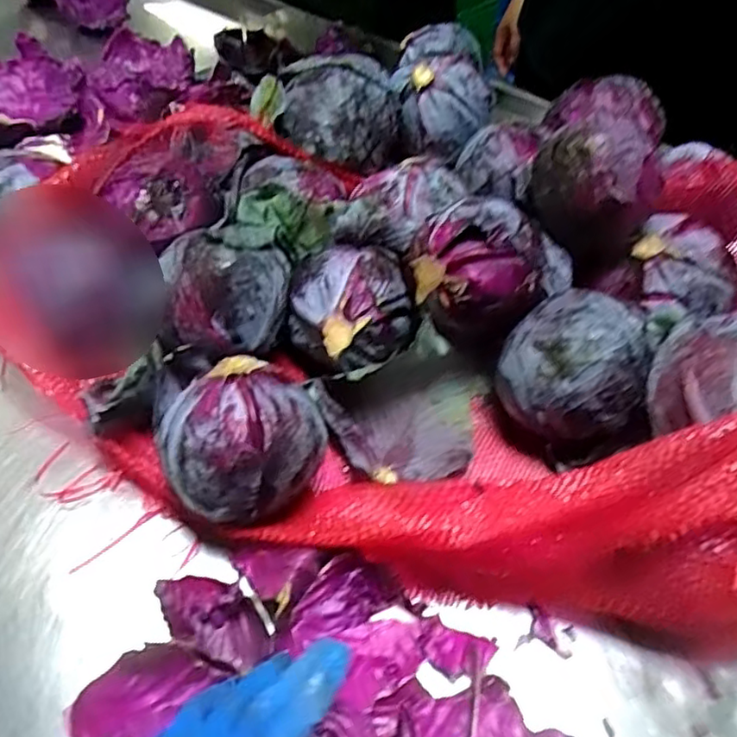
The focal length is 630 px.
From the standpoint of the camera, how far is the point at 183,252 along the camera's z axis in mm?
548

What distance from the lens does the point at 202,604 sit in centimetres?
48.3

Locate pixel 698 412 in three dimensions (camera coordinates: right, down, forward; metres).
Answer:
(0.232, 0.031, 0.441)

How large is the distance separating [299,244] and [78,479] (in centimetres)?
31.4

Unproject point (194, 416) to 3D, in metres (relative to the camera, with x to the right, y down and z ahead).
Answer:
(-0.130, 0.036, 0.468)

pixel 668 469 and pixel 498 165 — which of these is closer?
pixel 668 469

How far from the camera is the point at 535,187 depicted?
63.5 centimetres

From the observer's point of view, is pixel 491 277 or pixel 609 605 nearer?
pixel 609 605

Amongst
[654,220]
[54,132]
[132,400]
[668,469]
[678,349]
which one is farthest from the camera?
[54,132]

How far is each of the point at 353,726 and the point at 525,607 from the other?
0.22m

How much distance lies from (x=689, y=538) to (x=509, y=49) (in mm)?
1013

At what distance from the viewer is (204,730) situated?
337 millimetres

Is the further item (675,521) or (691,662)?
(691,662)

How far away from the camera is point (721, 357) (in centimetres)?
44.1

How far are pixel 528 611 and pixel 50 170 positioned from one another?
1.969 ft

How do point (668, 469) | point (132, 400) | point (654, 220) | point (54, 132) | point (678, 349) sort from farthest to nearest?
1. point (54, 132)
2. point (654, 220)
3. point (132, 400)
4. point (678, 349)
5. point (668, 469)

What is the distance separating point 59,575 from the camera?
504mm

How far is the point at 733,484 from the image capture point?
1.345 feet

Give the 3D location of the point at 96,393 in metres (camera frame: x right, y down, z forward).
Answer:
(-0.257, 0.024, 0.592)

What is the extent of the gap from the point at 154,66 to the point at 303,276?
54.9cm

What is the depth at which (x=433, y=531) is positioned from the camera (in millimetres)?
452

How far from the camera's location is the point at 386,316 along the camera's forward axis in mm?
585

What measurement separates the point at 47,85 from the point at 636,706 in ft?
3.25
